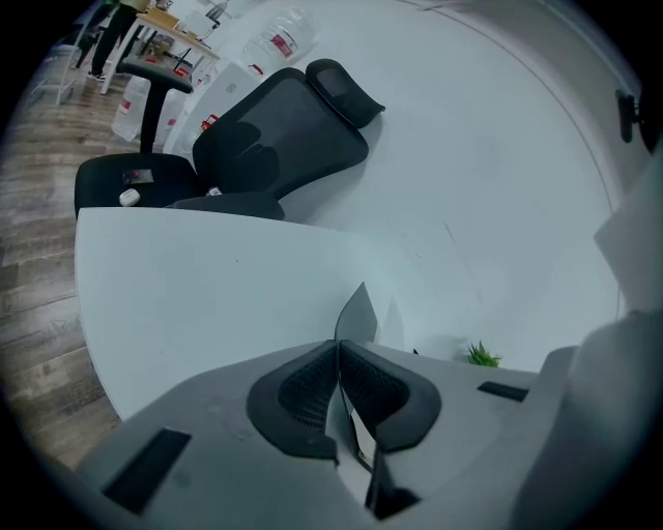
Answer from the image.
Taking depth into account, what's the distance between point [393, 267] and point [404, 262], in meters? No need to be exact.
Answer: ~0.04 m
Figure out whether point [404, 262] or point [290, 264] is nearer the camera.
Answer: Should be point [290, 264].
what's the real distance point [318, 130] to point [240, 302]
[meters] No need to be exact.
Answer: approx 0.58 m
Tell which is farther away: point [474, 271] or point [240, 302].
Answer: Point [474, 271] is deeper.
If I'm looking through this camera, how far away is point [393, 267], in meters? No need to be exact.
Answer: Close to 0.53 m.
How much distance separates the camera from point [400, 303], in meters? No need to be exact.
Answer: 0.53 m from the camera.
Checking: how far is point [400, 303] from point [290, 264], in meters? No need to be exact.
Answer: Somewhere around 0.47 m.
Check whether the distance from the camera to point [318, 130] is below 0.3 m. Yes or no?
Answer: No
